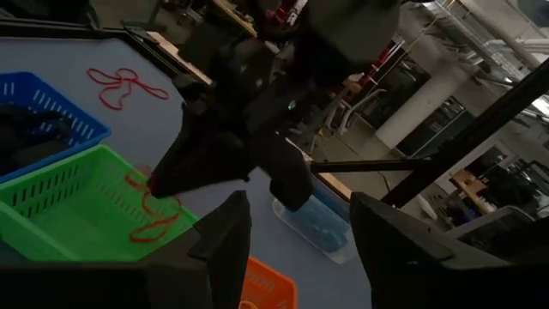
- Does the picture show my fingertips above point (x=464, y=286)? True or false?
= true
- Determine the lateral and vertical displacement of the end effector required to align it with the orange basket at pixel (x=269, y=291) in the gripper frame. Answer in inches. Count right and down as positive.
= [-0.7, 8.0]
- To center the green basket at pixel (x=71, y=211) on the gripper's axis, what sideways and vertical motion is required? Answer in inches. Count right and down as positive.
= [-8.6, 3.6]
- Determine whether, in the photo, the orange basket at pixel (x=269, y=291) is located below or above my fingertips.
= below
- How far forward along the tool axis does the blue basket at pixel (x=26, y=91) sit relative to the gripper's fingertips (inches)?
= 8.5
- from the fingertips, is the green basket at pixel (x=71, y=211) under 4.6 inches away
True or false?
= false
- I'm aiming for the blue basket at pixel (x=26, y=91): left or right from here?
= left
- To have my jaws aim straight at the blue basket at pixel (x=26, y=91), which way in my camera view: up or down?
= up
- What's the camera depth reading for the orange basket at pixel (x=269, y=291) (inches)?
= 12.7
